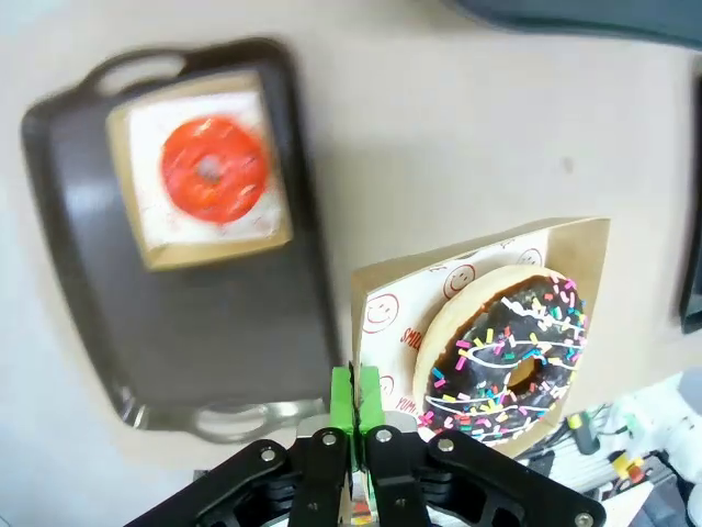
Prompt: Say the depth of the point at [460, 463]. Use cm. No need to be exact.
Response: Approx. 9 cm.

Prompt: Tell me which of the point at [376, 237] and the point at [319, 392] sits nearer to the lens.
Response: The point at [376, 237].

Prompt: Distance between the point at [270, 485] and the point at [430, 78] please
Use cm. No need to be exact.
Response: Approx. 33 cm.

Prompt: The point at [199, 267] nearer to the lens than the point at [270, 485]? Reply YES or NO.
Response: NO.

Prompt: what depth is the point at [245, 127] at
Use cm. No need to be exact.
Response: Approx. 29 cm.

Prompt: What distance separates the point at [430, 78] from the camera? Use cm. No need to be exact.
Response: Approx. 32 cm.

